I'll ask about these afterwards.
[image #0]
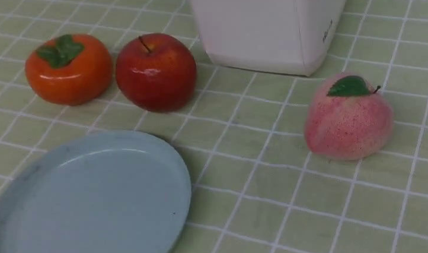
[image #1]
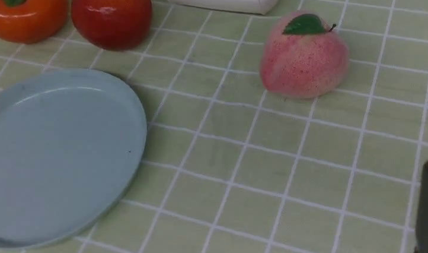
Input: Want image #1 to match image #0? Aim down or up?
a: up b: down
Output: a
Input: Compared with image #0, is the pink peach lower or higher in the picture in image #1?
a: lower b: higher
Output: b
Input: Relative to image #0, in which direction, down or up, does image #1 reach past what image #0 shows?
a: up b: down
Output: b
